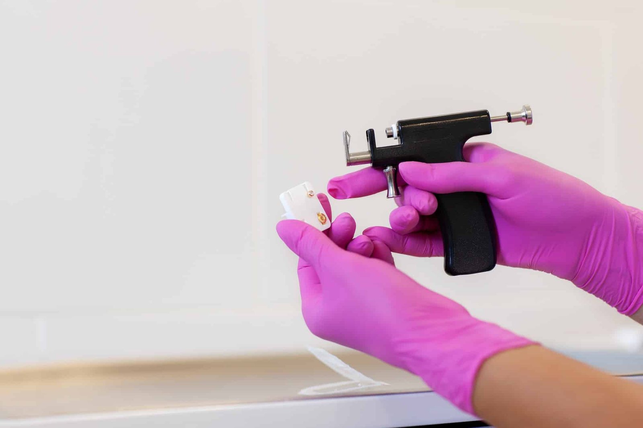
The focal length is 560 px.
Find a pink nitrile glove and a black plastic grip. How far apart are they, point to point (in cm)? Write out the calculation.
Pink nitrile glove: at (388, 309), depth ≈ 32.8 cm
Black plastic grip: at (454, 206), depth ≈ 39.0 cm
Offset in the image plane ≈ 8.1 cm
Depth offset = 39.0 - 32.8 = 6.2 cm
Distance = √(offset in the image plane² + depth offset²) = √(8.1² + 6.2²) = 10.2 cm
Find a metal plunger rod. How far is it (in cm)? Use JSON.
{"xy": [516, 116], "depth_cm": 39.1}
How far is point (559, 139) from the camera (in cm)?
55.2
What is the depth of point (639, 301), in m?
0.418
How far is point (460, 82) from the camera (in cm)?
53.0
